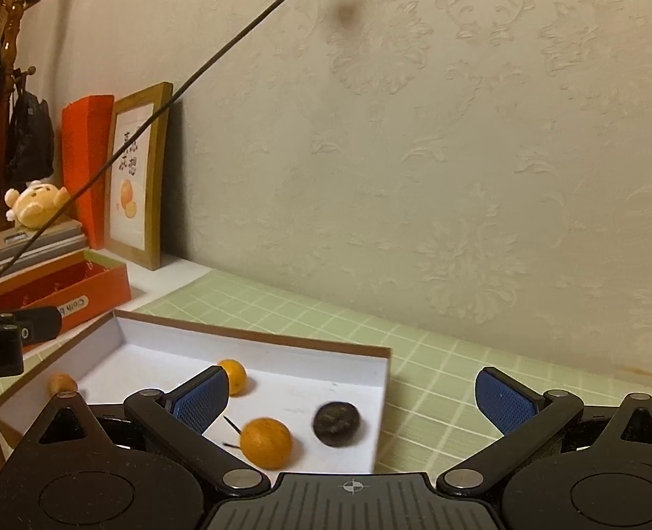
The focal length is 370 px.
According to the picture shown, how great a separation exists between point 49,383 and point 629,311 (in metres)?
0.622

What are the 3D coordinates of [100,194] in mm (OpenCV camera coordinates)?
(-535, -170, 771)

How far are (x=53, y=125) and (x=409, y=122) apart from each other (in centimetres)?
138.5

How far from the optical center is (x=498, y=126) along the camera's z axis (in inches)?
14.02

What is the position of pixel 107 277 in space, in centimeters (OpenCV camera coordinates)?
(-32.5, 1.6, 49.4)

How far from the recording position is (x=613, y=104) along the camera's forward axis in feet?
0.900

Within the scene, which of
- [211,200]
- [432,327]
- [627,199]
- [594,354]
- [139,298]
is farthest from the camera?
[211,200]

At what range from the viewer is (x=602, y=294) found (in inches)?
13.09

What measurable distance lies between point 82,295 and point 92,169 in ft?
1.431

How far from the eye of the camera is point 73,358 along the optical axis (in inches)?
13.30

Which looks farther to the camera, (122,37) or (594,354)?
(122,37)

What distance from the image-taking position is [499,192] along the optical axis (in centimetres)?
37.7

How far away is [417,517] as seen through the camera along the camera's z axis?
4.7 centimetres

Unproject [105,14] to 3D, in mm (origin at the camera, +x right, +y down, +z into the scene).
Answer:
(-634, -704, 752)

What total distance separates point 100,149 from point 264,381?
718mm

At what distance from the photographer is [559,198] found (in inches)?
13.36

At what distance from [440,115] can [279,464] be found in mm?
382

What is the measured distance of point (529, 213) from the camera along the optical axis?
363 millimetres

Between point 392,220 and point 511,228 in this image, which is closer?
point 511,228

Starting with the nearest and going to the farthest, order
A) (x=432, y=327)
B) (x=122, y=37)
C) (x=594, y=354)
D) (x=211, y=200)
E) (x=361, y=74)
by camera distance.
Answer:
1. (x=594, y=354)
2. (x=361, y=74)
3. (x=432, y=327)
4. (x=211, y=200)
5. (x=122, y=37)

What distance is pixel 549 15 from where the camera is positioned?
281 mm

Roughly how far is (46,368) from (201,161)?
1.472 ft

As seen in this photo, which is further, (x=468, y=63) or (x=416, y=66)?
(x=416, y=66)
